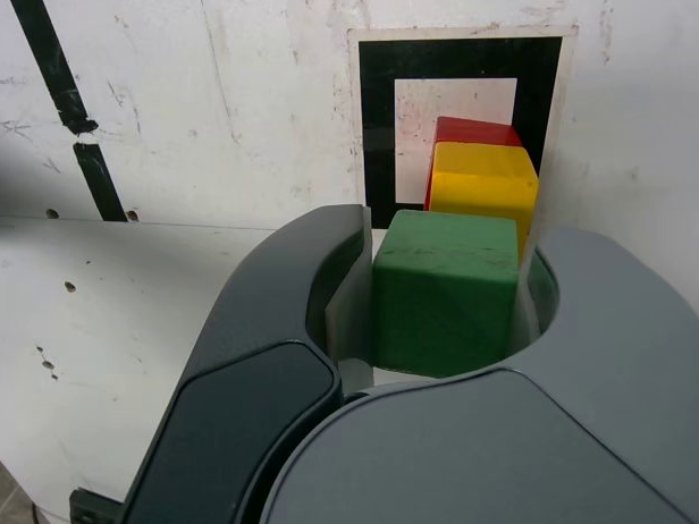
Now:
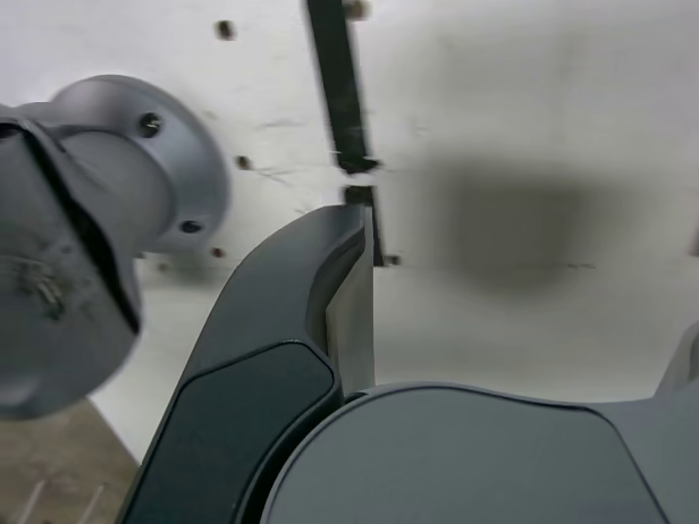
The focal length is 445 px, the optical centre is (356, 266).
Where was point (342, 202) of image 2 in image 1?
[76, 158]
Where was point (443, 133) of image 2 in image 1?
[140, 101]
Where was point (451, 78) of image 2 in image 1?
[133, 52]
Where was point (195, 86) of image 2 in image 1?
out of view
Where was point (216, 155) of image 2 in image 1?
out of view
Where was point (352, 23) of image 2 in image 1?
out of view
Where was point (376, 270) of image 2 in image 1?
[121, 225]
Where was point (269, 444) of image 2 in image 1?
on the gripper
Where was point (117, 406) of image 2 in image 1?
out of view
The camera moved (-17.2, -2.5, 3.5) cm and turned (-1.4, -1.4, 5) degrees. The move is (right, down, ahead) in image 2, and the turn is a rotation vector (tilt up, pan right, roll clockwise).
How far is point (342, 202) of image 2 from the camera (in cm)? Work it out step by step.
Same point in image 1: (76, 158)
Lens distortion: small
Without the rotation = (76, 158) rotated by (1.4, 1.4, -5) degrees = (81, 172)
Parallax in x = 81 - 342 = -261 px
Pixels from centre = 81 - 356 = -275 px
Depth = (focal length * move right - pixels from centre * move ahead) / parallax = (445 * (-17.2) - (-275) * 3.5) / (-261) = (-7654 - (-962.5)) / (-261) = -6691.5 / (-261) = 25.6 cm
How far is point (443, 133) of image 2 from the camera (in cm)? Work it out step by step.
Same point in image 1: (140, 101)
Lens distortion: small
Without the rotation = (140, 101) rotated by (1.4, 1.4, -5) degrees = (138, 110)
Parallax in x = 138 - 443 = -305 px
Pixels from centre = 138 - 356 = -218 px
Depth = (focal length * move right - pixels from centre * move ahead) / parallax = (445 * (-17.2) - (-218) * 3.5) / (-305) = (-7654 - (-763)) / (-305) = -6891 / (-305) = 22.6 cm
